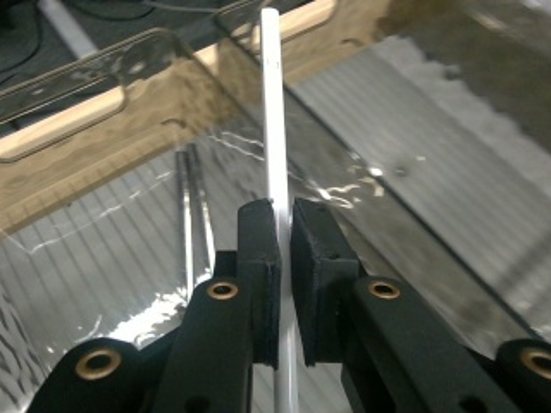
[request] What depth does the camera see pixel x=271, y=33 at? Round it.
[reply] Roughly 15 cm.
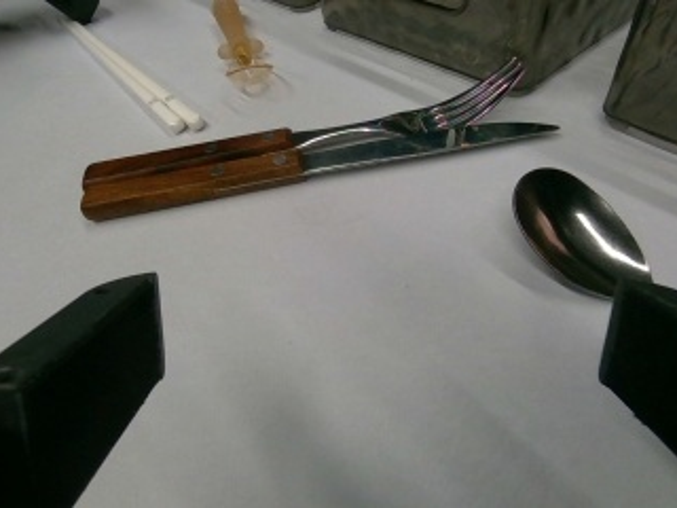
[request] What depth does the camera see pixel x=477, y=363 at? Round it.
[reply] Roughly 13 cm.
